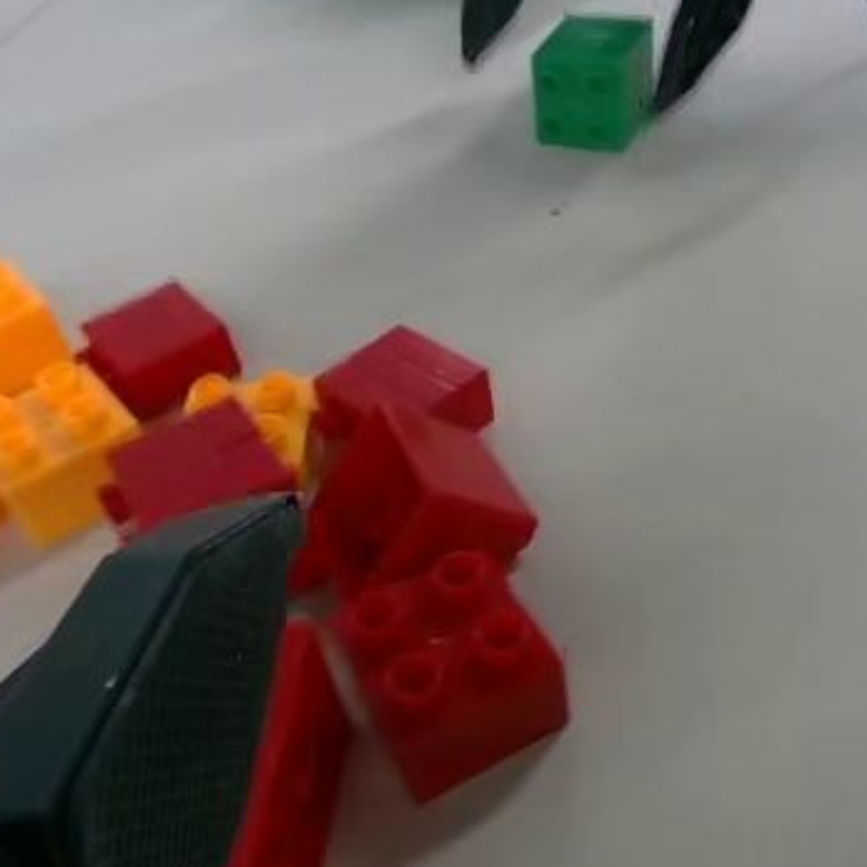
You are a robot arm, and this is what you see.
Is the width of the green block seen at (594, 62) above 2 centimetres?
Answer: yep
